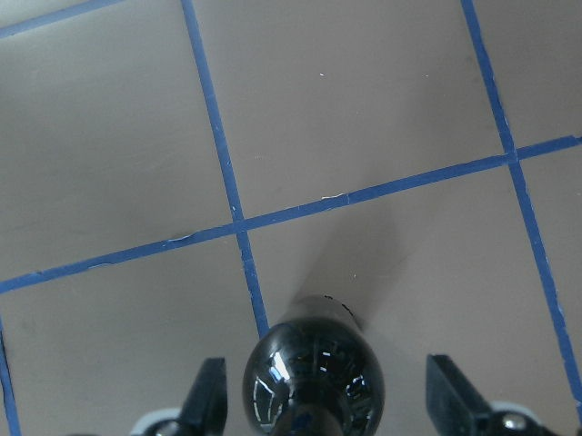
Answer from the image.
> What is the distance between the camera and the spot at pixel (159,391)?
36.9 centimetres
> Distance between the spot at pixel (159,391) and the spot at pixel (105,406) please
5.1 centimetres
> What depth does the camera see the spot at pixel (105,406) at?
37.2 centimetres
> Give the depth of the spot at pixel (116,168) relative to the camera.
38.6 centimetres
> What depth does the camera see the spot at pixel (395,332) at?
35.7 centimetres
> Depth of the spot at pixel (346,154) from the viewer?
37.0 centimetres
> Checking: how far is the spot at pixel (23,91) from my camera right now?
39.8 centimetres
